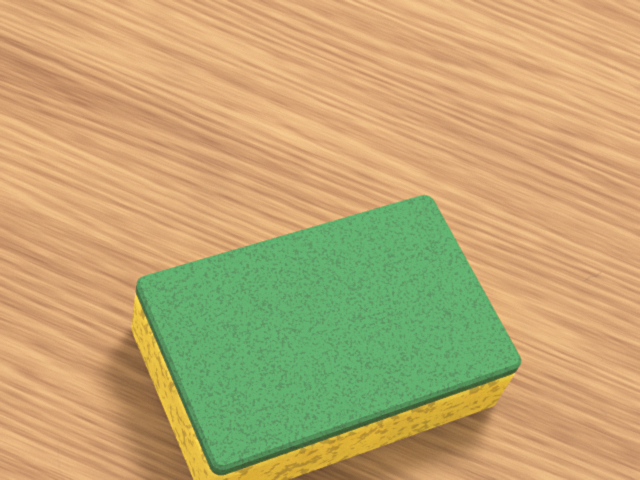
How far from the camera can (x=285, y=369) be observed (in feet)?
1.340

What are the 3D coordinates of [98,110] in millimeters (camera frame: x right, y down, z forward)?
(-75, -44, 482)

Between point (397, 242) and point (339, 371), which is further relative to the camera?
point (397, 242)

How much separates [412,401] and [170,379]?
7.0 cm

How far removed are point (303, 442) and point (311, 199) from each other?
0.106 meters

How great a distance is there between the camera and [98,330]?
0.438m

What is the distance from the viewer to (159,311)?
0.411 meters

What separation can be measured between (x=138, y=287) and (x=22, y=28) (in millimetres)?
129

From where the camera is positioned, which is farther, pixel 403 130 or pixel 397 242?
pixel 403 130

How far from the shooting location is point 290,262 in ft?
1.404

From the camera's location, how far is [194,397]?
39.9 centimetres

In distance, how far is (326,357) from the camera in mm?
413

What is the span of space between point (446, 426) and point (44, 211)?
145 mm

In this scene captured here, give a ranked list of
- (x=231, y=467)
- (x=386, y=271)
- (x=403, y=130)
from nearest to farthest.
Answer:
(x=231, y=467)
(x=386, y=271)
(x=403, y=130)

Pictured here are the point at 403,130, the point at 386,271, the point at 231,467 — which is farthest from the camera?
the point at 403,130

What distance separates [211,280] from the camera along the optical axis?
420mm

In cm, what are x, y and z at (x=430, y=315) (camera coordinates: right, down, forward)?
(3.3, 2.3, 42.6)

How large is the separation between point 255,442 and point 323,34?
180mm

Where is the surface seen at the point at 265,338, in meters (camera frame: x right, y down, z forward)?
(-0.016, 0.029, 0.413)

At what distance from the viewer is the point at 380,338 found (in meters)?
0.419

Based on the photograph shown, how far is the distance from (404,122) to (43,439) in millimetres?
172

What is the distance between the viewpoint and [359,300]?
425 millimetres
